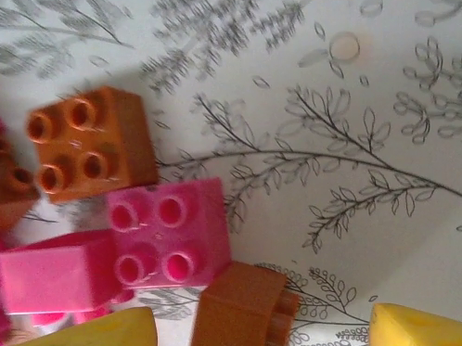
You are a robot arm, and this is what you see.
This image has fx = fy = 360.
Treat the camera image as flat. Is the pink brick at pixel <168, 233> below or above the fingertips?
above

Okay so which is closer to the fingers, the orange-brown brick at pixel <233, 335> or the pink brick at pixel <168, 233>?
the orange-brown brick

